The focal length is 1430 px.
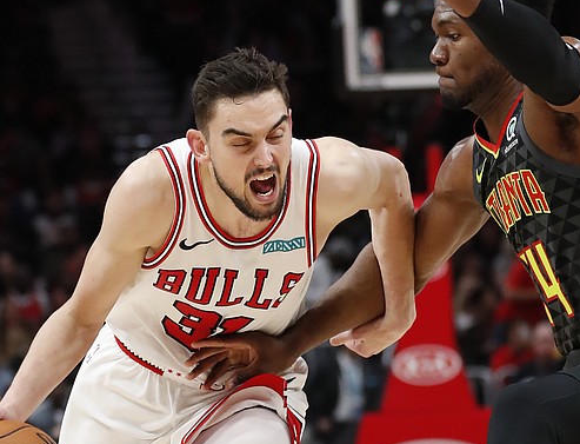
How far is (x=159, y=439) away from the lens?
180 inches

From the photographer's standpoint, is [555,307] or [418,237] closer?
[555,307]

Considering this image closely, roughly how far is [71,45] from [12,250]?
480 cm

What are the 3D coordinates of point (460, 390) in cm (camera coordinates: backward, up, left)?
(-906, -107, -108)

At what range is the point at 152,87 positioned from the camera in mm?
16627

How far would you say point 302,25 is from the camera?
1639cm

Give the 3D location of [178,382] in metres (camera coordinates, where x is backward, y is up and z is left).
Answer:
(-4.60, -0.51, 0.36)

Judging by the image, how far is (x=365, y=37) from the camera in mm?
8537

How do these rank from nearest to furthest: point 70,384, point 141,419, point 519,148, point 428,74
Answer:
point 519,148
point 141,419
point 428,74
point 70,384

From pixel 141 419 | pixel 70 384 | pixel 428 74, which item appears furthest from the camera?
pixel 70 384

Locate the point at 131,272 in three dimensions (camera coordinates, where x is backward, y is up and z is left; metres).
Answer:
(-4.37, -0.15, 0.48)

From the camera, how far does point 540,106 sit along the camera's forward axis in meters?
3.66

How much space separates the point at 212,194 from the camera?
4.35 metres

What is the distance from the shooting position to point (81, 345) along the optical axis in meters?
4.45

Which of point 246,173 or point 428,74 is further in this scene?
point 428,74

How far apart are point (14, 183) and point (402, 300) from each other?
10.0 m

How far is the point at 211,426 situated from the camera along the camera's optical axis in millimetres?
4414

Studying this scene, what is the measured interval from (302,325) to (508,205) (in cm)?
105

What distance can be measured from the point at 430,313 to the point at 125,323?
456 cm

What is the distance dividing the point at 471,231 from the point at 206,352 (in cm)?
98

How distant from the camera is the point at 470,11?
3.43m

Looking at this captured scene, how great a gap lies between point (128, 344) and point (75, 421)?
321 mm
